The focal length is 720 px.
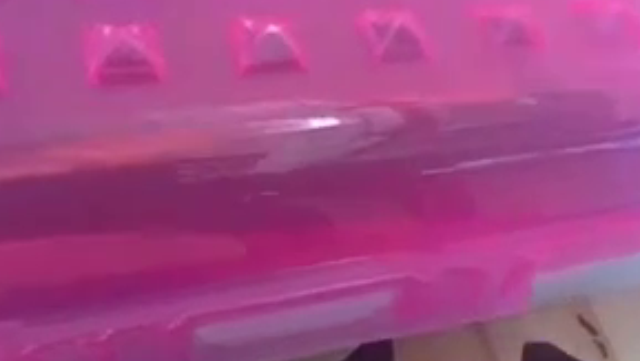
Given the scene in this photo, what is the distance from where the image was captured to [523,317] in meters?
0.147

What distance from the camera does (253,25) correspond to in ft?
0.310

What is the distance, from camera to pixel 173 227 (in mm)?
88

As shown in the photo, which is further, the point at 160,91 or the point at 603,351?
the point at 603,351

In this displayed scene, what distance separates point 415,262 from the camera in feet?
0.336

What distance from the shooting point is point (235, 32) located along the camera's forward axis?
9.4 centimetres

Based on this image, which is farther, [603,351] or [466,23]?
[603,351]

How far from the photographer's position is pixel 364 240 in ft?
0.318

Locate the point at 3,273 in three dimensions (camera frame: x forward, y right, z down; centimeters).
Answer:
(8.6, -3.6, 1.1)

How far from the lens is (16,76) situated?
0.284 ft

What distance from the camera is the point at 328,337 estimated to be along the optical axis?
0.369ft

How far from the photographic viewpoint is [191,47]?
9.2 cm

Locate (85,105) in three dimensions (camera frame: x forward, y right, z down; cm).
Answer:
(8.5, -2.6, -0.8)

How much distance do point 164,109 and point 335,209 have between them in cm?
2.4

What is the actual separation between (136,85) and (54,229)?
0.019m

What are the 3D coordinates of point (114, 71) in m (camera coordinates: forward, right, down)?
(0.088, -0.024, -0.012)

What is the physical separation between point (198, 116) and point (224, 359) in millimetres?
41

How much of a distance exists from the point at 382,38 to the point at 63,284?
50mm
